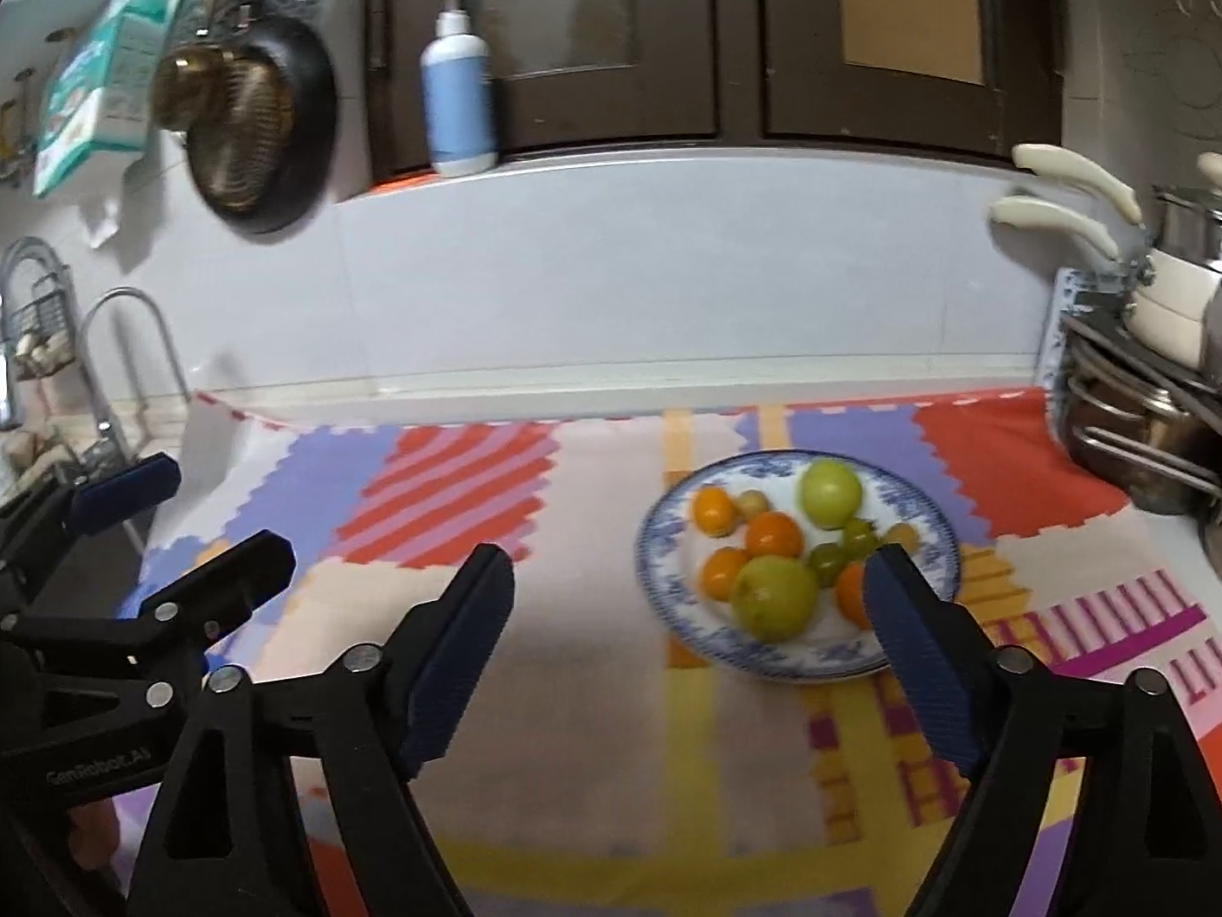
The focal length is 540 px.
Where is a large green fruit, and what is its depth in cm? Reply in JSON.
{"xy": [830, 494], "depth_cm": 35.2}
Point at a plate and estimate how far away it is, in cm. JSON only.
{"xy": [928, 515], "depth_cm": 35.7}
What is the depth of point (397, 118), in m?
0.432
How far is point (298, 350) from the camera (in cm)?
47.4
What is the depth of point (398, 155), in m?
0.451
